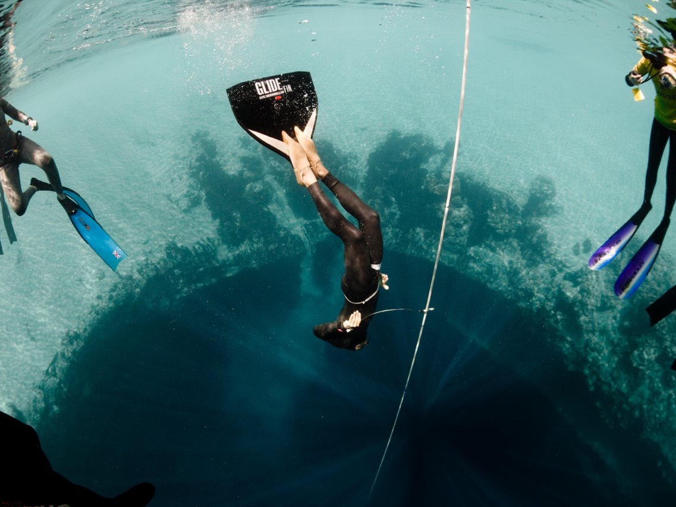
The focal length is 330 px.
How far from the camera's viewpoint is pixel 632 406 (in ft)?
29.9

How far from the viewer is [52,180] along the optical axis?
23.7ft

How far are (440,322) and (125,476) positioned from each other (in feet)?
29.6

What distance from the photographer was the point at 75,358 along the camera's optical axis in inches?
378

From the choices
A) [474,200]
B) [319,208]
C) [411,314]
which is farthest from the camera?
[474,200]

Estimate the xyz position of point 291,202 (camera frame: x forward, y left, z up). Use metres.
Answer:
(12.90, 1.84, 1.98)

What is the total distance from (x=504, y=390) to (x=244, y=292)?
7.88m

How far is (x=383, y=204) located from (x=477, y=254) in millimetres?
3809

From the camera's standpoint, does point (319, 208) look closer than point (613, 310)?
Yes

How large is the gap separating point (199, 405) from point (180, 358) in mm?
1408

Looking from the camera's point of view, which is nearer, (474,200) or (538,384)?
(538,384)

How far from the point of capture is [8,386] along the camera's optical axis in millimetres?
9705

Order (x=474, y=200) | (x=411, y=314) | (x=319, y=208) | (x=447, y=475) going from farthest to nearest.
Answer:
(x=474, y=200)
(x=411, y=314)
(x=447, y=475)
(x=319, y=208)

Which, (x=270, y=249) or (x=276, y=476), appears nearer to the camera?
(x=276, y=476)

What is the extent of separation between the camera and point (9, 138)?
762cm

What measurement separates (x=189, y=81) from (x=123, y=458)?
23.1 meters

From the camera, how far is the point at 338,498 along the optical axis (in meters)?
7.77

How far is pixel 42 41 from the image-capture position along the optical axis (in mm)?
12269

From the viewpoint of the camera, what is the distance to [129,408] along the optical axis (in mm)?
8687

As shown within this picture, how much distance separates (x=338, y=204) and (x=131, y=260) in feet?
26.0

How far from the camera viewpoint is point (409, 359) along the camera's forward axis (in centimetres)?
918

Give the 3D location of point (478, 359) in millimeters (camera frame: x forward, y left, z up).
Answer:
(9189, -3867, -2921)

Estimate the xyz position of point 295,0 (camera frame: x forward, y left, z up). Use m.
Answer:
(17.41, 2.27, 13.34)
